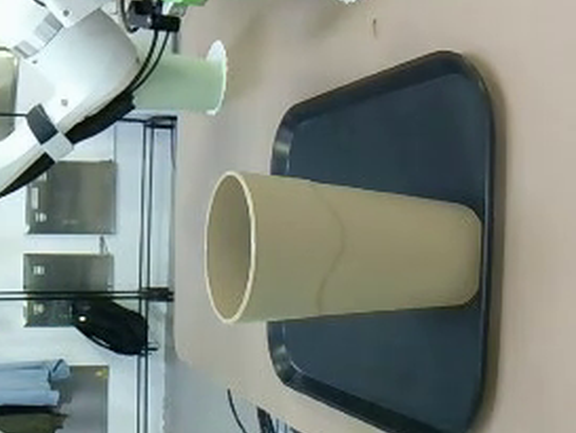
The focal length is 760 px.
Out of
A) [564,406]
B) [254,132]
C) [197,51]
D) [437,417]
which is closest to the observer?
[564,406]

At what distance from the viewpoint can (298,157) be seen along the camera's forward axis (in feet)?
2.380

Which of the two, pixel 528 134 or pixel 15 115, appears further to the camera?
pixel 15 115

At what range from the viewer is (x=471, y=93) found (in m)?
0.484

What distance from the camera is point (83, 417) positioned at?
3.987 m

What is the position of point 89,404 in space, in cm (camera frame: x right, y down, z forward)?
(-108.0, 101.1, 399.9)

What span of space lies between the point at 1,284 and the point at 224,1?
327.2 cm

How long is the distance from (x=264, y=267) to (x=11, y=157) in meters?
0.441

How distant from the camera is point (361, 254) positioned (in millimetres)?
422

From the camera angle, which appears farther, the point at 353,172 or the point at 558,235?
the point at 353,172

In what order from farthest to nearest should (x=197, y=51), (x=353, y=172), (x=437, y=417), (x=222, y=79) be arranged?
(x=197, y=51) → (x=222, y=79) → (x=353, y=172) → (x=437, y=417)

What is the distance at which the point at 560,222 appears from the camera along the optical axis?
16.03 inches

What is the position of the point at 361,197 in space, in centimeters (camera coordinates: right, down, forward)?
(4.2, -1.1, 44.1)

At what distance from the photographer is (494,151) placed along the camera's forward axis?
18.10 inches

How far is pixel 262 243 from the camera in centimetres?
39.3

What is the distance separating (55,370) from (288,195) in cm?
371.7

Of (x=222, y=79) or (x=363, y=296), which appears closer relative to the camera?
(x=363, y=296)

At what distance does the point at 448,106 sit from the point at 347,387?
251mm

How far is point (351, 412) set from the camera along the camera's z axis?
1.927 ft

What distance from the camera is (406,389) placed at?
0.539 meters

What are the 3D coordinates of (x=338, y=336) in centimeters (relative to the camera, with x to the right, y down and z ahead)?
(4.3, 10.0, 64.0)

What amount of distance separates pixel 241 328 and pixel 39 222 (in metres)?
3.359

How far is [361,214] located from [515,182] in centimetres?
9.7
